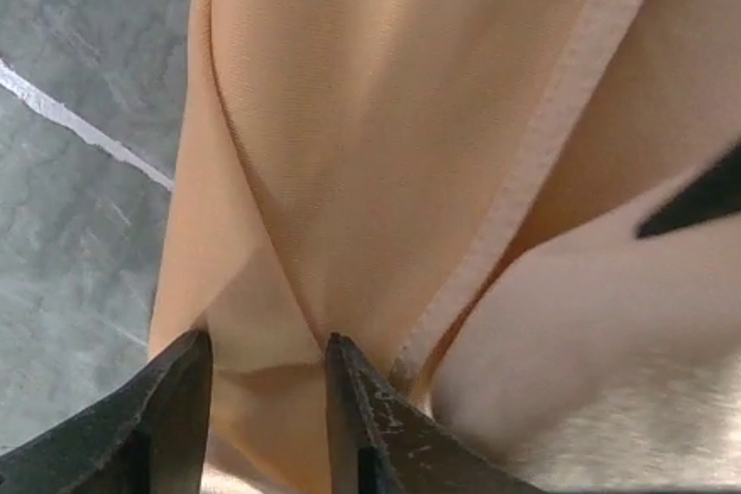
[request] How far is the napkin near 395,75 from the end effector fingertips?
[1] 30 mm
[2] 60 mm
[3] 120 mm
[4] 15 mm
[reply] 2
